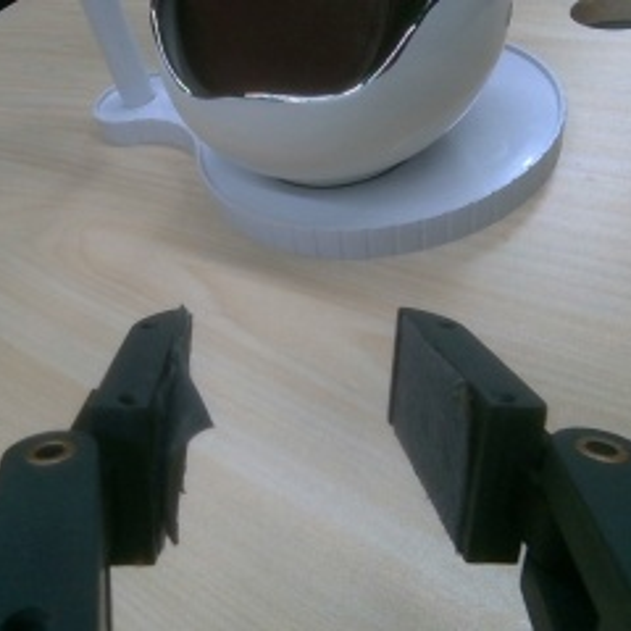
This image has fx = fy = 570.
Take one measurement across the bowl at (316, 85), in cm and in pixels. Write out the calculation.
True size ≈ 11.2 cm
Opposite edges: (169, 93), (477, 93)
Apparent size = 477 - 169 = 308 px
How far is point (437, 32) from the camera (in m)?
0.173
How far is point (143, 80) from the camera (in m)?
0.332
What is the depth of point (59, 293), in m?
0.262
